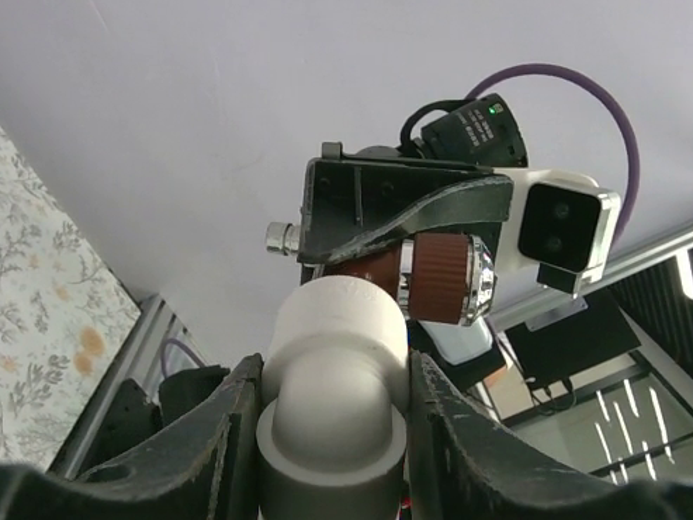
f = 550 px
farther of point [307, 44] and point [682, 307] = Point [682, 307]
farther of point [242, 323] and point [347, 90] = Point [242, 323]
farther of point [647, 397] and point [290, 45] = Point [647, 397]
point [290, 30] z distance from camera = 71.9 cm
